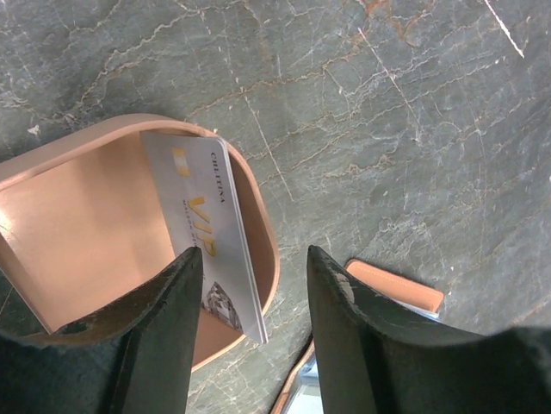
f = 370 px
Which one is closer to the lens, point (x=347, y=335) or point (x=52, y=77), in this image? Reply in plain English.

Weighing point (x=347, y=335) against point (x=52, y=77) for camera distance, the nearer is point (x=347, y=335).

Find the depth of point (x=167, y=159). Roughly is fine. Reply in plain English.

The z-distance from the camera to point (x=167, y=159) is 14 centimeters.

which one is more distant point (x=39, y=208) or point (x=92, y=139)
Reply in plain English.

Seen from the camera, of point (x=39, y=208) and point (x=92, y=139) the further one is point (x=39, y=208).

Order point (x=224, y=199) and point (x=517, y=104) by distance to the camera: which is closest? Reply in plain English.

Weighing point (x=224, y=199) against point (x=517, y=104) for camera distance, the nearer is point (x=224, y=199).

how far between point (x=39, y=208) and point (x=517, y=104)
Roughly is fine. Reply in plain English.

The vector from point (x=39, y=208) to point (x=517, y=104) has a length of 30 centimeters.

